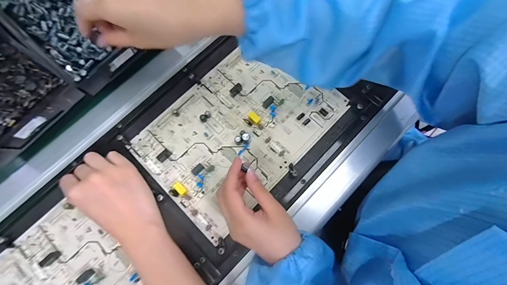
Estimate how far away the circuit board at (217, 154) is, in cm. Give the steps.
Edges: (138, 134), (228, 234)
Actual size ≈ 19.5 cm
Size in the image = √((228 − 138)² + (234 − 134)²) = 135 px
Focal length ≈ 250 px
Distance = focal length × actual size ÷ size in the image = 250 × 19.5 ÷ 135 = 36.1 cm
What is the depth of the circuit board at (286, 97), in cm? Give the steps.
Edges: (218, 106), (349, 106)
Actual size ≈ 20.6 cm
Size in the image = 349 − 218 = 131 px
Distance = focal length × actual size ÷ size in the image = 250 × 20.6 ÷ 131 = 39.3 cm
